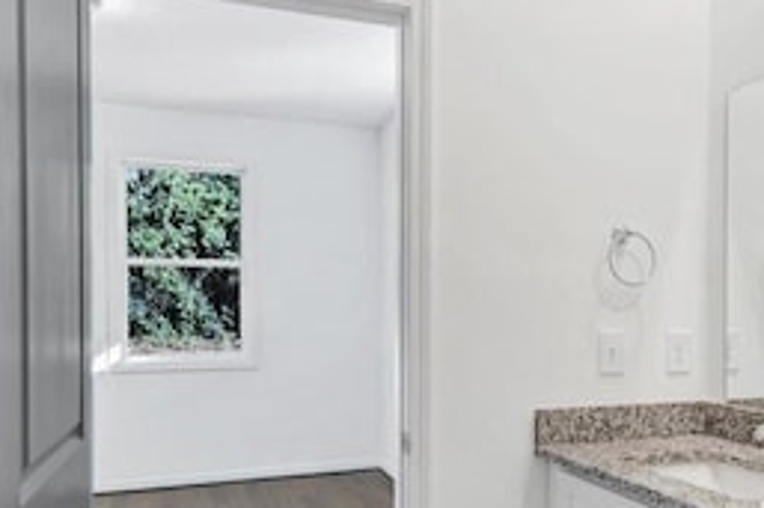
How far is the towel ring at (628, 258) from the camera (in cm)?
224.0
